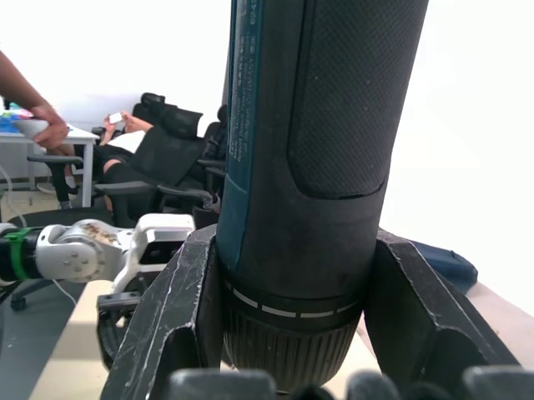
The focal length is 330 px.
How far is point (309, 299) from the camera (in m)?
0.071
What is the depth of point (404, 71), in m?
0.060
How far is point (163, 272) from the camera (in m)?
0.069
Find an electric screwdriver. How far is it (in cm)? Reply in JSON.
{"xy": [321, 67], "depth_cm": 5.6}
